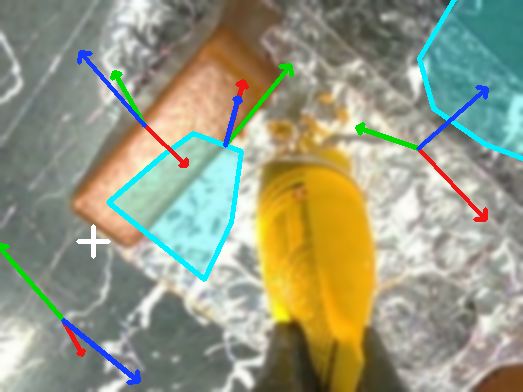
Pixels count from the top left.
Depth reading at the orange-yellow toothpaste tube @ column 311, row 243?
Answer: approx. 15.0 cm
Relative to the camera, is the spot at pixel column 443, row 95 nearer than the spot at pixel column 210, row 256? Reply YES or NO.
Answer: NO
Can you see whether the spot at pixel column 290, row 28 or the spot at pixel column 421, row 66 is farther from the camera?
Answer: the spot at pixel column 421, row 66
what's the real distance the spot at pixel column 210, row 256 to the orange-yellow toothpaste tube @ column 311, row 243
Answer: approx. 5.4 cm
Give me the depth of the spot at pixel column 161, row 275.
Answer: approx. 20.0 cm
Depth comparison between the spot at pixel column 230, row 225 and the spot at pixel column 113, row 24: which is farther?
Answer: the spot at pixel column 113, row 24
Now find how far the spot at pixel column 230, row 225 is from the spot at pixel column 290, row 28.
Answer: approx. 5.3 cm
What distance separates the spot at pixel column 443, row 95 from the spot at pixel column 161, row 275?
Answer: approx. 11.6 cm
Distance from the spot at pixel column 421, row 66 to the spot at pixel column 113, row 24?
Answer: approx. 10.2 cm
